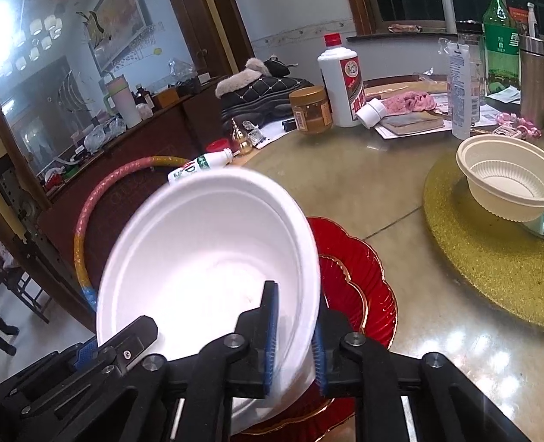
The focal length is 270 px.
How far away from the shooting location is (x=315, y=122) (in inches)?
18.43

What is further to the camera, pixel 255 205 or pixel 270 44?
pixel 270 44

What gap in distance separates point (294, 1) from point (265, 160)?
1547 millimetres

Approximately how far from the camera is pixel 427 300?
20.9cm

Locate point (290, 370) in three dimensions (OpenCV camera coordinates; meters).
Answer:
(0.006, 0.054, 0.085)

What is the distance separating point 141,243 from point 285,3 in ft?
6.157

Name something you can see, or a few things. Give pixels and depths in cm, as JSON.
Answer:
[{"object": "gold glitter mat", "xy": [497, 286], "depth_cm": 16.8}, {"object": "red scalloped plate", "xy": [354, 268], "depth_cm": 18.7}, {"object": "jar", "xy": [311, 109], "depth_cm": 45.3}, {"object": "large white foam bowl", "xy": [204, 251], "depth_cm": 17.6}]

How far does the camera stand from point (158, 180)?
3.728 feet

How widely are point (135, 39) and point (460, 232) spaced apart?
1.578 metres

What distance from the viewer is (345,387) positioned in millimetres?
63

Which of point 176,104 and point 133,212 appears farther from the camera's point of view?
point 176,104

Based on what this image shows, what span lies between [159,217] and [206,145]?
1.316 meters

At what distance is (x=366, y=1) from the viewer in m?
1.109

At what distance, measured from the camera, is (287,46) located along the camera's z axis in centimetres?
157.0

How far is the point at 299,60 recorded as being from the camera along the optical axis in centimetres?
160.0

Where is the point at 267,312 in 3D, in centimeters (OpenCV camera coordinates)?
(-0.2, 3.4, 9.6)

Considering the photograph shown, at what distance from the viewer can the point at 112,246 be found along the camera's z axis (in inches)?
38.96

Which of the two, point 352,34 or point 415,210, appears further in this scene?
point 352,34
